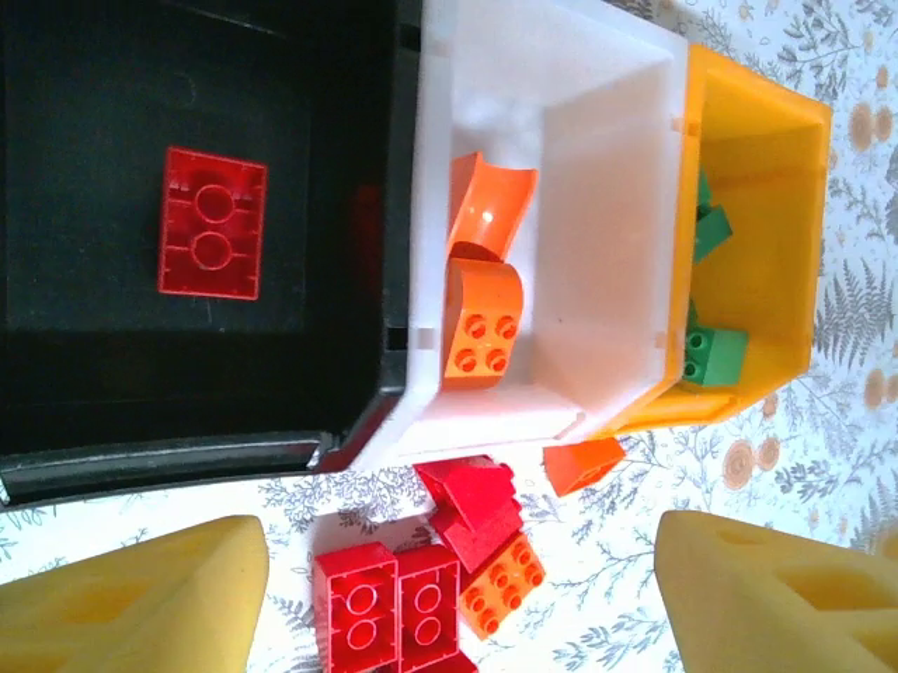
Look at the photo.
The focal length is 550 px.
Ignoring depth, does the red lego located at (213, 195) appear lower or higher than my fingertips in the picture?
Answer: Higher.
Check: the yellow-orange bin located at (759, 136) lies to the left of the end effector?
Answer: No.
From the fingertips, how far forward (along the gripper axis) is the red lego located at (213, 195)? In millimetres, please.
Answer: About 118 millimetres.
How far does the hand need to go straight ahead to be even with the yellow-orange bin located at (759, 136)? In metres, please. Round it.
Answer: About 0.24 metres.
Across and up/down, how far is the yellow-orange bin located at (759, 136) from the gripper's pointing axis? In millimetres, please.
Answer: 163 millimetres right; 42 millimetres up.
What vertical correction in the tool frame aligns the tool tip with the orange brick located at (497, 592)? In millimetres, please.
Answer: 160 millimetres down.
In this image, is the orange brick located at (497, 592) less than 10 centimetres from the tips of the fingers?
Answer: No.
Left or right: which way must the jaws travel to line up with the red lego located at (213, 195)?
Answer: Left.
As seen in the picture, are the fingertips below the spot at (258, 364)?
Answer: Yes.
